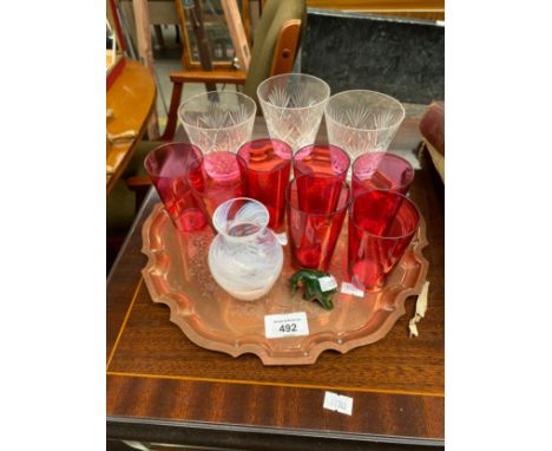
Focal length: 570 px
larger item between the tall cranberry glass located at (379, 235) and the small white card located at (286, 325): the tall cranberry glass
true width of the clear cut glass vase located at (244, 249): 0.078 m
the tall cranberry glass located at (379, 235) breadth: 0.069 m
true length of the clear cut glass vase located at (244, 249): 0.112 m
